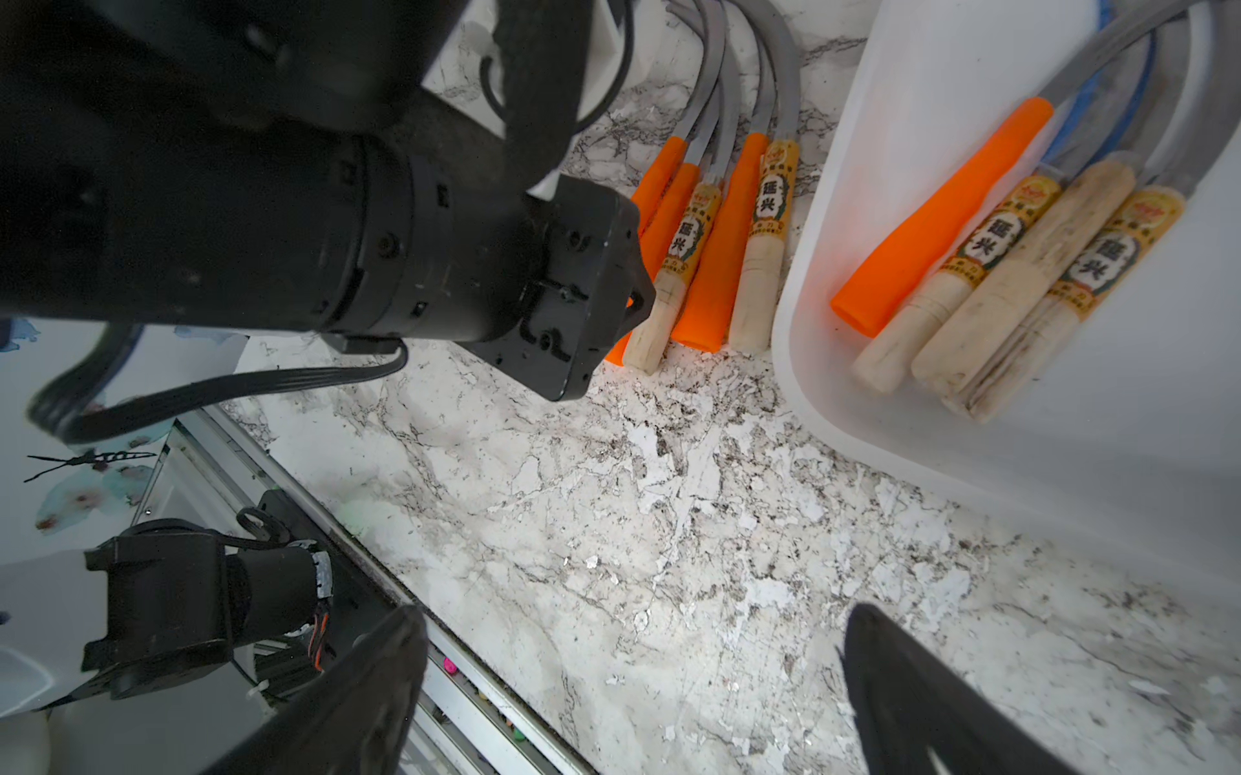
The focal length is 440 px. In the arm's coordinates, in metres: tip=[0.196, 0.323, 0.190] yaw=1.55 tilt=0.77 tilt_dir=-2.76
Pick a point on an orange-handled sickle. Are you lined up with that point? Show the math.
Orange-handled sickle: pixel (915, 246)
Where the gripper would land, going straight down: (732, 547)
Gap right in the picture ~ 0.111 m
Gap up in the picture ~ 0.157 m
Picture right, in the arm's axes = (cos(yaw), sin(yaw)) = (cos(1.55), sin(1.55)) = (0.021, 1.000)
Picture up, in the arm's axes = (-sin(yaw), cos(yaw)) = (-1.000, 0.021)
Move = gap right * picture right + gap up * picture up = 0.111 * (0.021, 1.000) + 0.157 * (-1.000, 0.021) = (-0.155, 0.114) m
New position = tip + move = (0.196, 0.323) + (-0.155, 0.114) = (0.041, 0.437) m
Length of the move = sqrt((-0.155)**2 + 0.114**2) = 0.192 m
Lined up (within 0.02 m)? 0.192 >= 0.02, so no
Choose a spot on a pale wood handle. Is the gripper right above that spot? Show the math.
Pale wood handle: pixel (954, 356)
Where the gripper would land, going straight down: (732, 547)
Gap right in the picture ~ 0.113 m
Gap up in the picture ~ 0.090 m
Picture right, in the arm's axes = (cos(yaw), sin(yaw)) = (cos(1.55), sin(1.55)) = (0.021, 1.000)
Picture up, in the arm's axes = (-sin(yaw), cos(yaw)) = (-1.000, 0.021)
Move = gap right * picture right + gap up * picture up = 0.113 * (0.021, 1.000) + 0.090 * (-1.000, 0.021) = (-0.088, 0.115) m
New position = tip + move = (0.196, 0.323) + (-0.088, 0.115) = (0.108, 0.438) m
Length of the move = sqrt((-0.088)**2 + 0.115**2) = 0.145 m
Lined up (within 0.02 m)? 0.145 >= 0.02, so no
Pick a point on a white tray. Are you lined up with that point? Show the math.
White tray: pixel (1105, 461)
Where the gripper would land, going straight down: (732, 547)
Gap right in the picture ~ 0.177 m
Gap up in the picture ~ 0.046 m
Picture right, in the arm's axes = (cos(yaw), sin(yaw)) = (cos(1.55), sin(1.55)) = (0.021, 1.000)
Picture up, in the arm's axes = (-sin(yaw), cos(yaw)) = (-1.000, 0.021)
Move = gap right * picture right + gap up * picture up = 0.177 * (0.021, 1.000) + 0.046 * (-1.000, 0.021) = (-0.042, 0.178) m
New position = tip + move = (0.196, 0.323) + (-0.042, 0.178) = (0.154, 0.501) m
Length of the move = sqrt((-0.042)**2 + 0.178**2) = 0.183 m
Lined up (within 0.02 m)? 0.183 >= 0.02, so no
